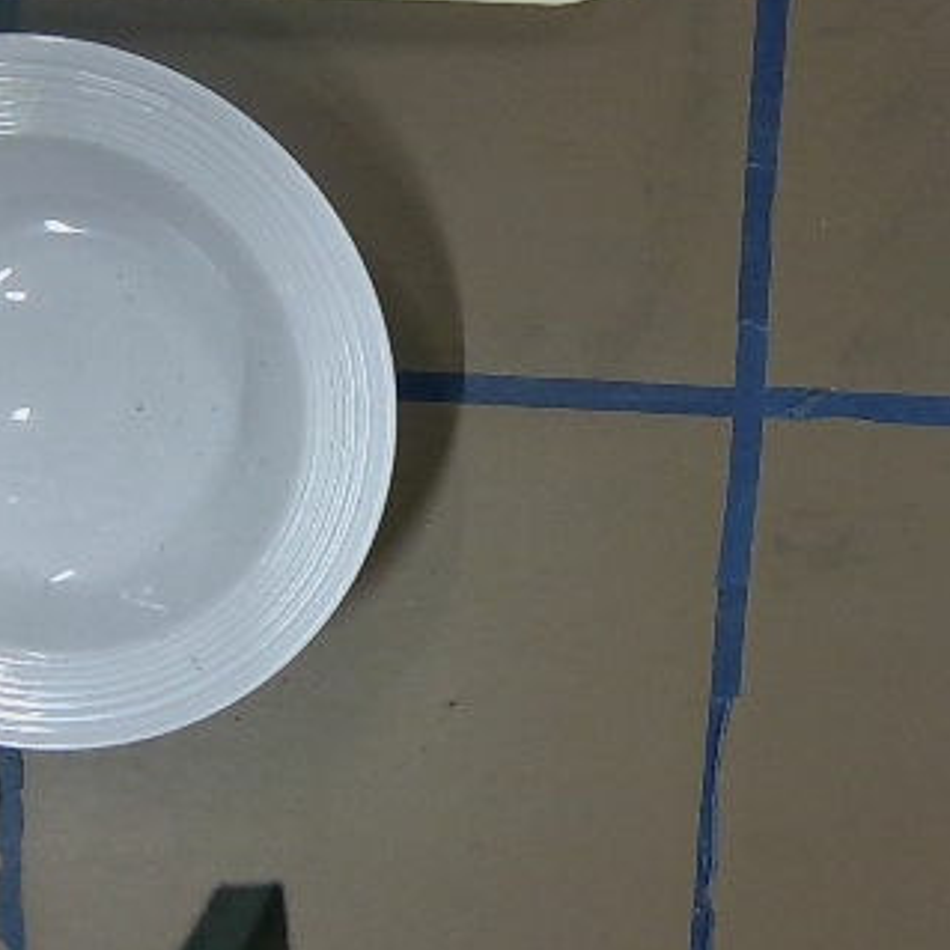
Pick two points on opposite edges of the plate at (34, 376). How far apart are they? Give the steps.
Real size: about 22.1 cm
Edge pixels: (35, 37), (35, 746)
Size in pixels = 746 - 37 = 709 px
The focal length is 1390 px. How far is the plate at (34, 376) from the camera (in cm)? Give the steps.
Distance = focal length * real size / size in pixels = 1390 * 22.1 / 709 = 43.3 cm
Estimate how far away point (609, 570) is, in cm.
46.5
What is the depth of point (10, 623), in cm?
44.9
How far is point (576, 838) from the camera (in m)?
0.479
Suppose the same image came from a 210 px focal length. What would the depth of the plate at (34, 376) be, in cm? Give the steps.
Distance = focal length * real size / size in pixels = 210 * 22.1 / 709 = 6.5 cm
